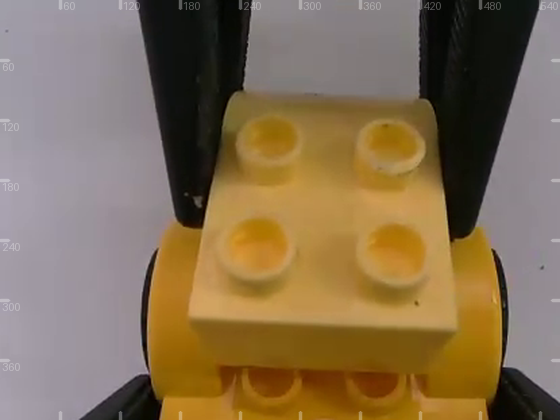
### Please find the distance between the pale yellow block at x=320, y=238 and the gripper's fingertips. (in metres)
From the end effector fingertips to the pale yellow block at x=320, y=238 it is 0.040 m.

